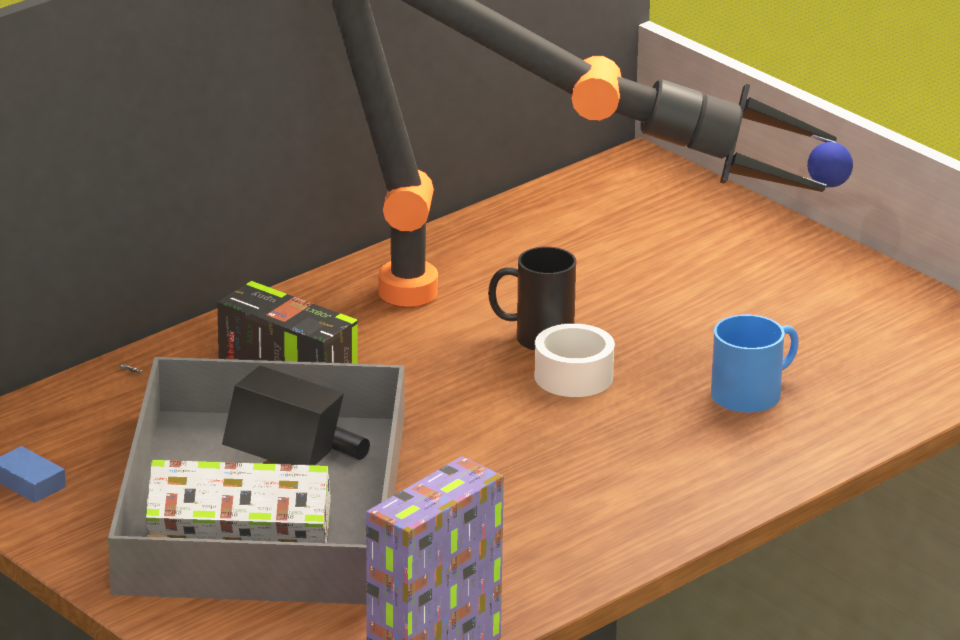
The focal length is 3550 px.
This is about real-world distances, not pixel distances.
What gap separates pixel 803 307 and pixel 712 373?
0.262 meters

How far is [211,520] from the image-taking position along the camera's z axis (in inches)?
156.05

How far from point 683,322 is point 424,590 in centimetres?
87.0

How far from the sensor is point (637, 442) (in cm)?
423.9

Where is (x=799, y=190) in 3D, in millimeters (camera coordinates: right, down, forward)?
(427, -173, 4743)

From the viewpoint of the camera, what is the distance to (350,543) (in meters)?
4.034

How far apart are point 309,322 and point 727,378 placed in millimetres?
511

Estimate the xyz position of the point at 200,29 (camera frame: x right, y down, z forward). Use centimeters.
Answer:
(-34.1, -35.4, 432.6)

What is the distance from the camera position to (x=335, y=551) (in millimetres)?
3900

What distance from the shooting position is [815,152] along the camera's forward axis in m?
4.396

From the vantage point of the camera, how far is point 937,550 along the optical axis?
4.770m

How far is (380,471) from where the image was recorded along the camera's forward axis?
4.169 metres

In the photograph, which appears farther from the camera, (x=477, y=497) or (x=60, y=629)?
(x=60, y=629)

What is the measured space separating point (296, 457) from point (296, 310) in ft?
1.007

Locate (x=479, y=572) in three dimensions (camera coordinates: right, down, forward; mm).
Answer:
(-1, 270, 3802)

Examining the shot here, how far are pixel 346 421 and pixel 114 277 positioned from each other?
0.359m

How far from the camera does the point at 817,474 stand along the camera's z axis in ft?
13.717

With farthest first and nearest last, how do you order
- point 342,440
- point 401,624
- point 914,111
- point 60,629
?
point 914,111, point 60,629, point 342,440, point 401,624

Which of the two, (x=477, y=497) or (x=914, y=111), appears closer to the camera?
(x=477, y=497)

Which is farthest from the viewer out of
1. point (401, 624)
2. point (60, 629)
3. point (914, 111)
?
point (914, 111)

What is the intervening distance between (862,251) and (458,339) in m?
0.583

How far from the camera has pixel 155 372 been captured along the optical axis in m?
4.226
